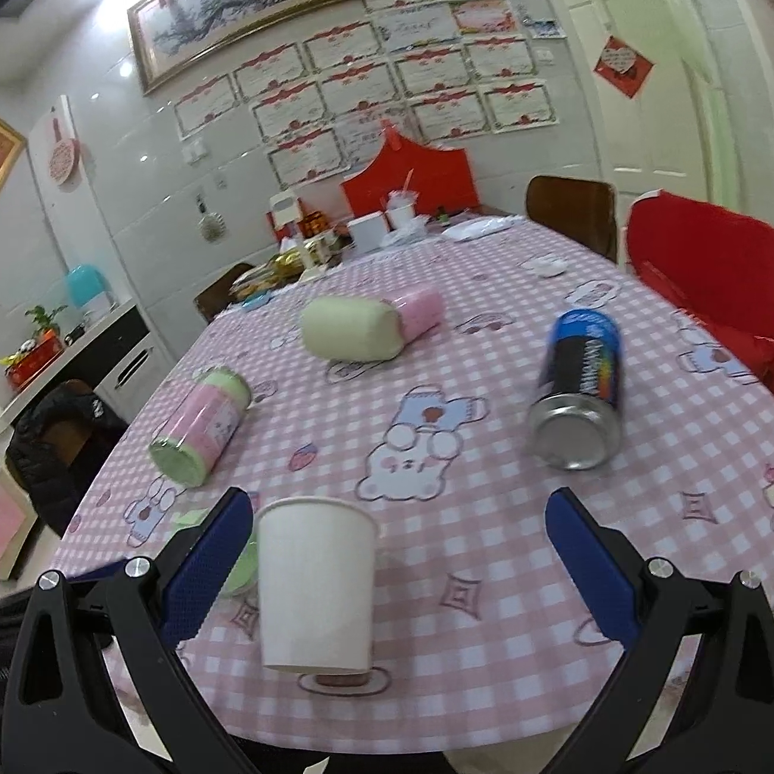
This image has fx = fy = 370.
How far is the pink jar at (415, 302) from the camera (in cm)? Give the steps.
Real size ≈ 5.4 cm
Opposite edges: (407, 287), (429, 329)
Apparent size = √((429 − 407)² + (329 − 287)²) = 47 px
Depth = focal length × real size ÷ apparent size = 370 × 5.4 ÷ 47 = 42.5 cm
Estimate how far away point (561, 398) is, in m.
0.191
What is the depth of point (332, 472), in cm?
29.3
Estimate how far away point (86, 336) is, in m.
1.017
